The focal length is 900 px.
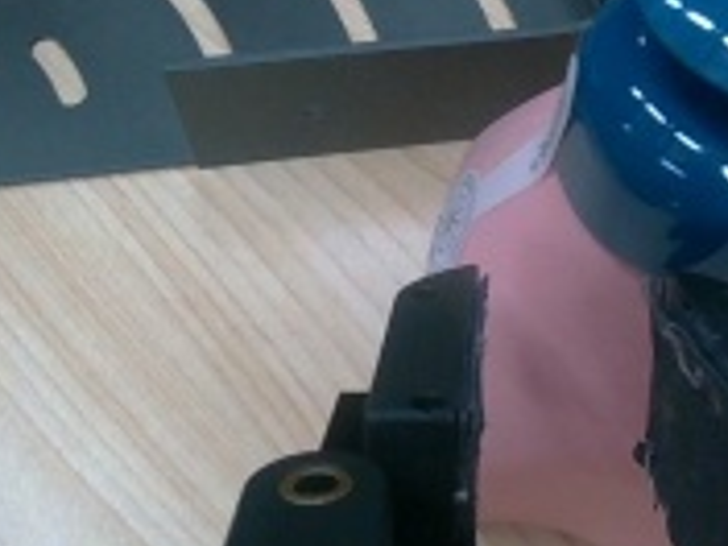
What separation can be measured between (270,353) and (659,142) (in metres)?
0.152

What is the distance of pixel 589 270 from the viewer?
10.2cm

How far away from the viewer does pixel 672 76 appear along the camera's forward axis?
0.078 metres

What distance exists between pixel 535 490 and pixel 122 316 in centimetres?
11.6

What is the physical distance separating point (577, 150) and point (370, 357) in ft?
0.441

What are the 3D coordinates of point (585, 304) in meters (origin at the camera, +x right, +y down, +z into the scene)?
(0.027, 0.004, 0.107)

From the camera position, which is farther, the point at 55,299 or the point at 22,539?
the point at 55,299

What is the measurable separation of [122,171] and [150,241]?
0.86 inches

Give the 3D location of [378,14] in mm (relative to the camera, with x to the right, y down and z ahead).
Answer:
(5, -74, 263)

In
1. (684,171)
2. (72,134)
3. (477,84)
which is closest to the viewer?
(684,171)

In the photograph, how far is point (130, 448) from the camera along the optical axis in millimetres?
211

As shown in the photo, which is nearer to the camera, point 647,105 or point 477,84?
point 647,105

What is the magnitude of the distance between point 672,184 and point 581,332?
3.6 cm

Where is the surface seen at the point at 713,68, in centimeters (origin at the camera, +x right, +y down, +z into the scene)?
(2.7, -1.6, 6.7)

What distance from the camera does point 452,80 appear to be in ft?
0.724

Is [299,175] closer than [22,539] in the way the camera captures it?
No

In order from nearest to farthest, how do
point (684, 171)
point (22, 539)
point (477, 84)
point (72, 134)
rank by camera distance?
1. point (684, 171)
2. point (22, 539)
3. point (477, 84)
4. point (72, 134)

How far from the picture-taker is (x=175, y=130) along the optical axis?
0.808ft

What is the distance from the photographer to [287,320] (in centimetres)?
22.4

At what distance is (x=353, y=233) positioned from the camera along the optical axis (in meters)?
0.234

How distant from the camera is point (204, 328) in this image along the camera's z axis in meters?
0.223

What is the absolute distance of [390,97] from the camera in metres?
0.225

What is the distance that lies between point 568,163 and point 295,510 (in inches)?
1.83
